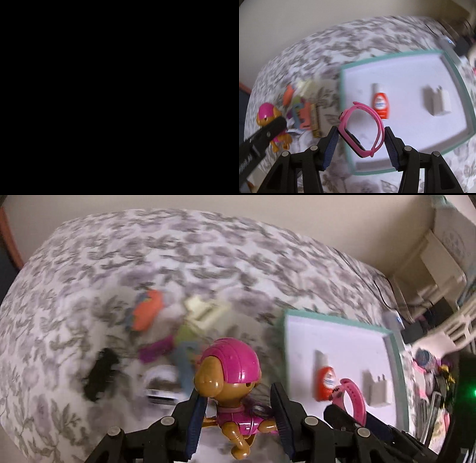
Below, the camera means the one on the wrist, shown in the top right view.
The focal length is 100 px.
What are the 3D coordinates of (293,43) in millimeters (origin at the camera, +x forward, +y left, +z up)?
(470, 390, 325)

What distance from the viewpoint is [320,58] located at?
0.316 meters

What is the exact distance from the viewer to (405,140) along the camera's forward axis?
167 millimetres

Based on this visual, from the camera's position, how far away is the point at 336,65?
0.285m

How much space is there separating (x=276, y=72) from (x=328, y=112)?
425mm

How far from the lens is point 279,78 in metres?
0.362

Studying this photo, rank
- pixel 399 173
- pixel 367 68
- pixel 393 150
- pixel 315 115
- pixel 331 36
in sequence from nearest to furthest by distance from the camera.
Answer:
pixel 393 150, pixel 399 173, pixel 315 115, pixel 367 68, pixel 331 36

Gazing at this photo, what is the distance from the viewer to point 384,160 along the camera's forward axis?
0.534ft

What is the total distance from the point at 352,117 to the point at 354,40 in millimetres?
253

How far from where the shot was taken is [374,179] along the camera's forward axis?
5.94 inches

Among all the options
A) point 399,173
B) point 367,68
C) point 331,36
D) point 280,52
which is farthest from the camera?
point 280,52

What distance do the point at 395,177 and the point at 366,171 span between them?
0.196 feet

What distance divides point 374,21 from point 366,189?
0.547 meters

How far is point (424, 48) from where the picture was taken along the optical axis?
238 millimetres

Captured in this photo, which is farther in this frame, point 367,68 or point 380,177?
point 367,68

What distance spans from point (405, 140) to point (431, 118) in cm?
7.1

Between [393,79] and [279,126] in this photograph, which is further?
[393,79]

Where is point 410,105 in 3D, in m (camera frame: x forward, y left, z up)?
(0.190, -0.108, -0.018)

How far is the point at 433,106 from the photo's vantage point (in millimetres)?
174

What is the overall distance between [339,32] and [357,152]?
42.5cm

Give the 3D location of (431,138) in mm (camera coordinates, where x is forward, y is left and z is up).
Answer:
(152, -148, -83)

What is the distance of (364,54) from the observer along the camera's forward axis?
272mm

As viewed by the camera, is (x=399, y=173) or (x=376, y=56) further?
(x=376, y=56)
